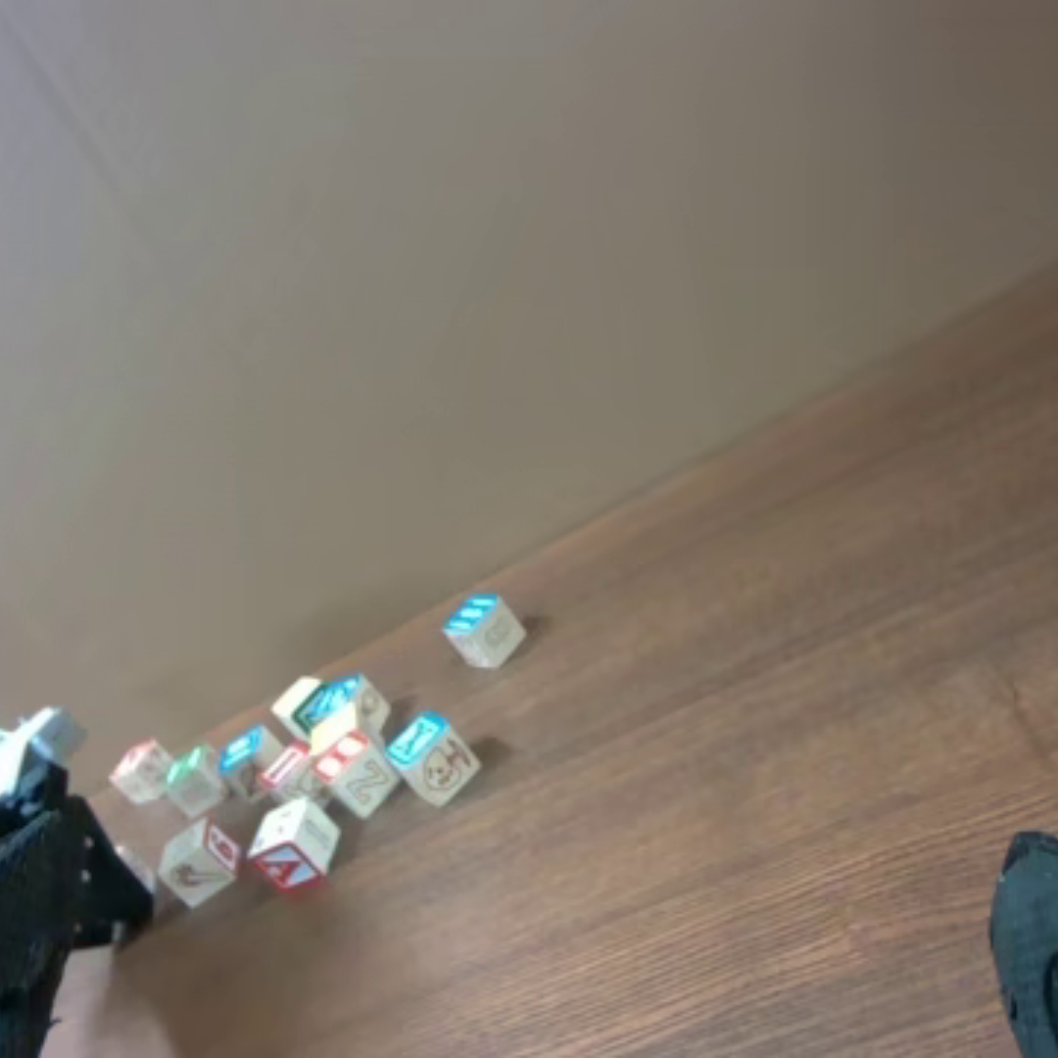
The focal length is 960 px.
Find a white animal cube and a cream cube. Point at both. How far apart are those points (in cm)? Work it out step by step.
White animal cube: pixel (430, 753), depth ≈ 46.0 cm
Cream cube: pixel (201, 856), depth ≈ 51.2 cm
Difference in the image plane ≈ 14.7 cm
Depth difference = 51.2 − 46.0 = 5.2 cm
Distance = √(difference in the image plane² + depth difference²) = √(14.7² + 5.2²) = 15.6 cm
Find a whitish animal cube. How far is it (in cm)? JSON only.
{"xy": [142, 768], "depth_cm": 66.5}
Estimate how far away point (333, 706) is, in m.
0.555
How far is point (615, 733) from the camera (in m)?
0.434
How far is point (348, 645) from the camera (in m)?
0.697
